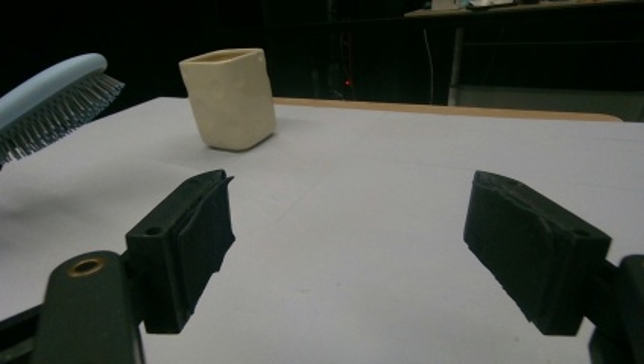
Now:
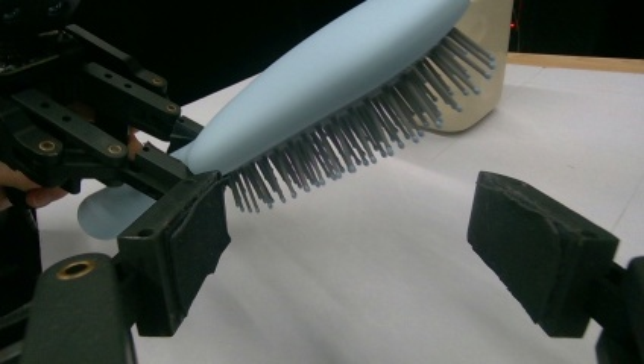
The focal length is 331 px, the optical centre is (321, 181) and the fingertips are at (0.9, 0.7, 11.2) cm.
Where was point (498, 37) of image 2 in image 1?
[260, 87]
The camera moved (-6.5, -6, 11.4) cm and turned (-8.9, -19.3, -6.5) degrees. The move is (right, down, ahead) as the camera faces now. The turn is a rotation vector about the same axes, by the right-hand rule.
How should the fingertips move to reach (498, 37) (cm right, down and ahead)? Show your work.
Same point in image 1: (260, 87)
Lens distortion: small
Without the rotation = (260, 87) rotated by (8.9, 19.3, 6.5) degrees = (387, 28)
Disparity in x = 387 - 498 = -111 px
Pixels from centre = 387 - 321 = 66 px
Depth = (focal length * move right - pixels from centre * move ahead) / disparity = (331 * (-6.5) - 66 * 11.4) / (-111) = (-2151.5 - 752.4) / (-111) = -2903.9 / (-111) = 26.2 cm
Right of the camera: about 14.2 cm
Down from the camera: about -11.5 cm
From the fingertips = (right, down, depth) - fingertips = (14.2, -11.5, 26.2) - (0.9, 0.7, 11.2) = (13.3, -12.2, 15.0) cm
Between the fingers? no
